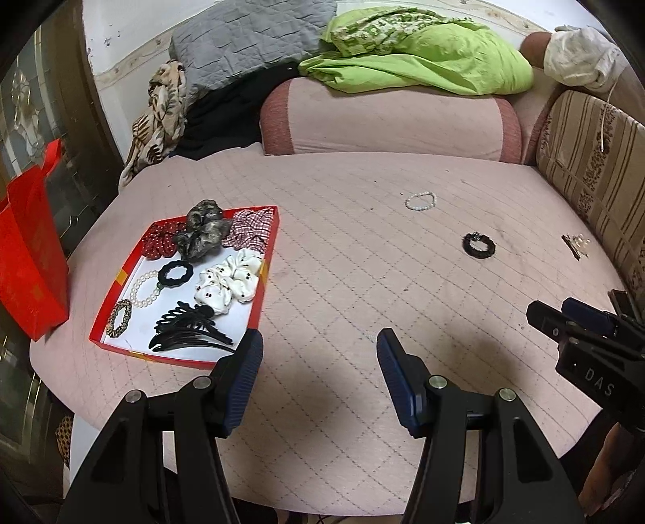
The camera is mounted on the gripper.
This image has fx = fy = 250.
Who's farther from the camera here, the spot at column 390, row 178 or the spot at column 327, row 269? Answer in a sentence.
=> Between the spot at column 390, row 178 and the spot at column 327, row 269, the greater distance from the camera belongs to the spot at column 390, row 178.
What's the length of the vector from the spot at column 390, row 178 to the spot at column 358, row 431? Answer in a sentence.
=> Measured point to point, the spot at column 390, row 178 and the spot at column 358, row 431 are 45.0 centimetres apart.
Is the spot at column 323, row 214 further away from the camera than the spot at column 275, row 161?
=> no
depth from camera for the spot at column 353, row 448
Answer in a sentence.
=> From the viewpoint of this photo, the spot at column 353, row 448 is 17.7 centimetres away.
